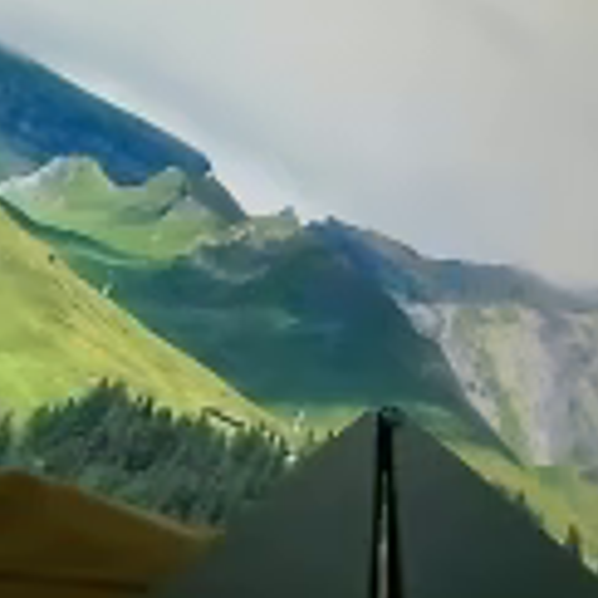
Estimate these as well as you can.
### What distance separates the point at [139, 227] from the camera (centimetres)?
Roughly 51.9 cm from the viewpoint.

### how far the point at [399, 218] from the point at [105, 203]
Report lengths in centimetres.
Approximately 15.8 cm.

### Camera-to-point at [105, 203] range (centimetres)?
Its depth is about 51.6 cm.

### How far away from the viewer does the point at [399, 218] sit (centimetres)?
Close to 59.8 cm.

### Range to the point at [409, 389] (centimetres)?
Its depth is about 55.2 cm.

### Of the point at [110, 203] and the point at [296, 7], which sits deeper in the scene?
Farther: the point at [296, 7]

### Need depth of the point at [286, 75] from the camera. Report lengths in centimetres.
The depth is 60.2 cm.

